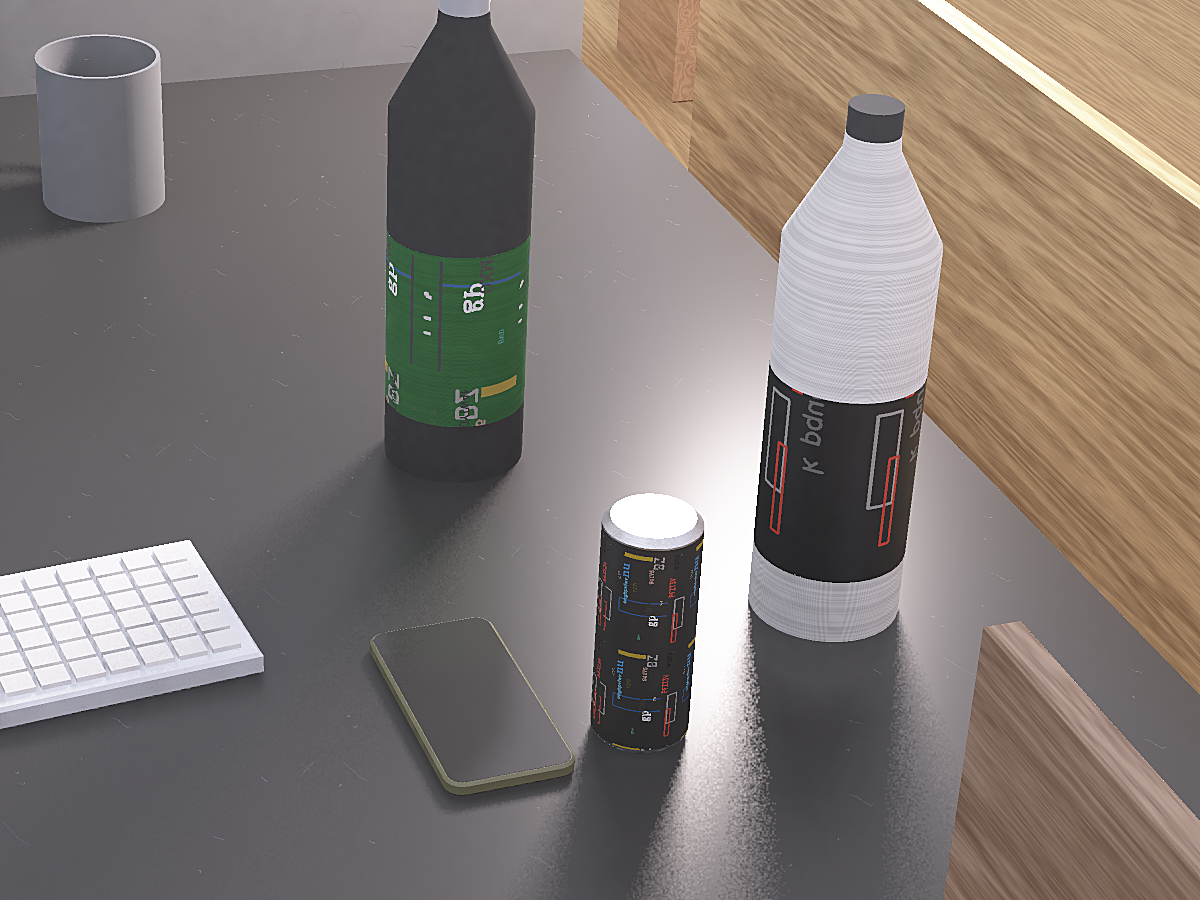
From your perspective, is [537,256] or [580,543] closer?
[580,543]

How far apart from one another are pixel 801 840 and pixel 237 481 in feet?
1.545

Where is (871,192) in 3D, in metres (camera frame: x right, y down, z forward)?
(0.143, -0.136, 1.360)

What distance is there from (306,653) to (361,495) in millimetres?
177

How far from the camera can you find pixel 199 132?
6.830 ft

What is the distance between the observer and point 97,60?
1.951 metres

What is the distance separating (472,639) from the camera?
1444 mm

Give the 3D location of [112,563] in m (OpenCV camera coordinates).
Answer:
(-0.280, 0.065, 1.478)

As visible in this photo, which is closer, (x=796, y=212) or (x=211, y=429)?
(x=796, y=212)

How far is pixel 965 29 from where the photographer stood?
6.194 ft

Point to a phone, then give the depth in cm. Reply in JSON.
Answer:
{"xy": [471, 706], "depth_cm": 138.7}

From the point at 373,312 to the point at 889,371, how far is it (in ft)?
1.735

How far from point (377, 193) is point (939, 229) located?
0.433m

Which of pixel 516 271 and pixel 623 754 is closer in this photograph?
pixel 623 754

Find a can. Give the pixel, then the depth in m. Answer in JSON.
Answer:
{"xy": [646, 622], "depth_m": 1.326}

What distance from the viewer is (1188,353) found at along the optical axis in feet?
5.427

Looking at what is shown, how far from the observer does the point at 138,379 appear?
1710mm

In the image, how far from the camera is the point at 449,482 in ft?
5.285

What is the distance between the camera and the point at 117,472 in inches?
63.07
